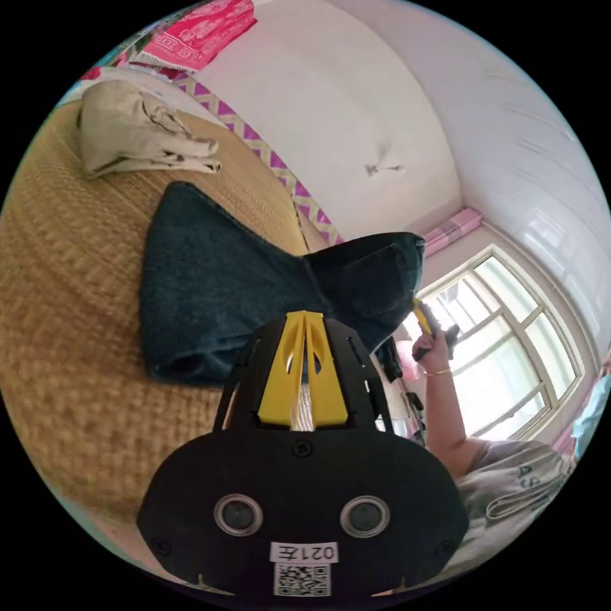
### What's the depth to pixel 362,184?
approx. 174.3 centimetres

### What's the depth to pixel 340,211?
approx. 199.0 centimetres

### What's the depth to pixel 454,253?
approx. 195.0 centimetres

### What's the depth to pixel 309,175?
approx. 163.0 centimetres

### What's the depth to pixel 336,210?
approx. 197.2 centimetres

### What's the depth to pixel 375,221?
approx. 212.1 centimetres

